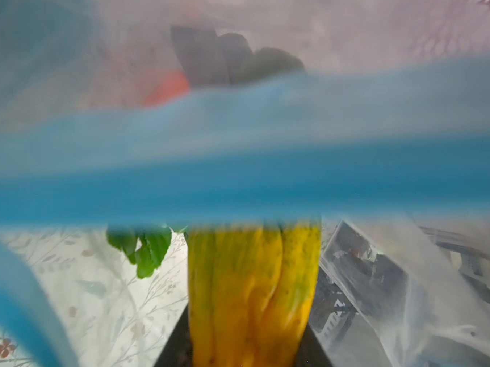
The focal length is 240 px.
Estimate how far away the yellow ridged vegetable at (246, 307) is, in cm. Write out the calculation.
Physical size: about 3.5 cm
Opposite edges: (189, 309), (311, 305)
Apparent size = sqrt((311 - 189)^2 + (309 - 305)^2) = 122 px
Depth = focal length * physical size / apparent size = 240 * 3.5 / 122 = 6.9 cm
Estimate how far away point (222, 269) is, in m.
0.07
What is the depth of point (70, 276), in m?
0.22
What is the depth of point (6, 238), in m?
0.20
